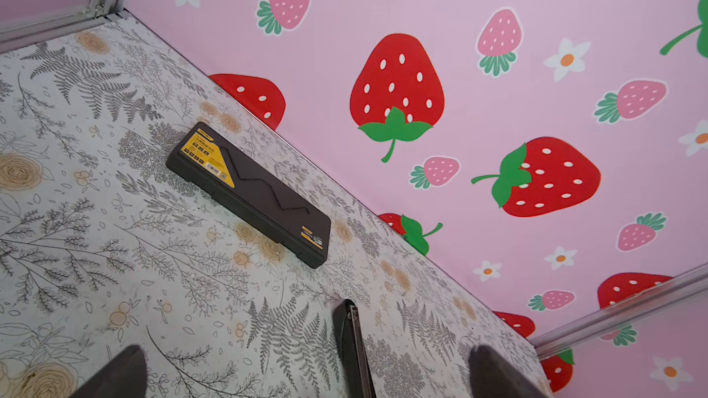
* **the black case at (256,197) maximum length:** 24.3 cm
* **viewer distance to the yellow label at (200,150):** 43.7 cm
